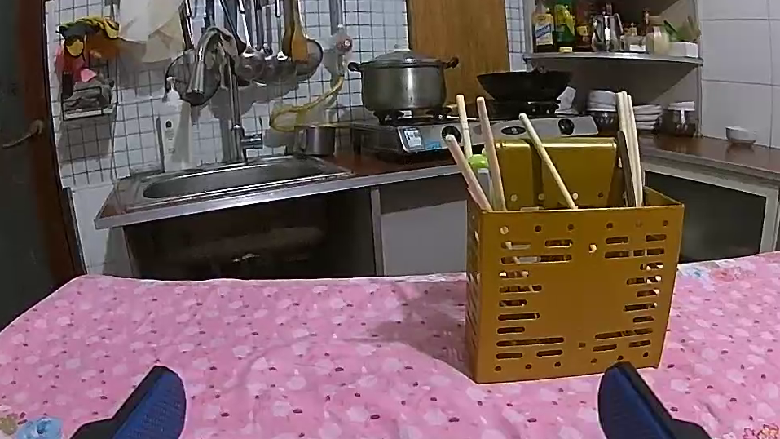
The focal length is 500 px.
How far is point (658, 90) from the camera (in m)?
1.863
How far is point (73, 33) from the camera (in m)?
1.098
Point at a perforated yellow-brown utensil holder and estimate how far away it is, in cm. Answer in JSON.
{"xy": [567, 293], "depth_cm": 33.0}
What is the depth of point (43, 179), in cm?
131.3
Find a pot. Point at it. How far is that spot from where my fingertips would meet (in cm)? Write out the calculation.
Where the fingertips would meet: at (387, 360), depth ≈ 13.1 cm
Pot: at (399, 79), depth ≈ 134.6 cm
Forward = object depth − fingertip depth = 134.6 − 13.1 = 121.5 cm
Right of the fingertips ≈ 3.2 cm
Down from the fingertips ≈ -44.7 cm
Distance = √(forward² + right² + down²) = √(121.5² + 3.2² + (-44.7)²) = 129.5 cm
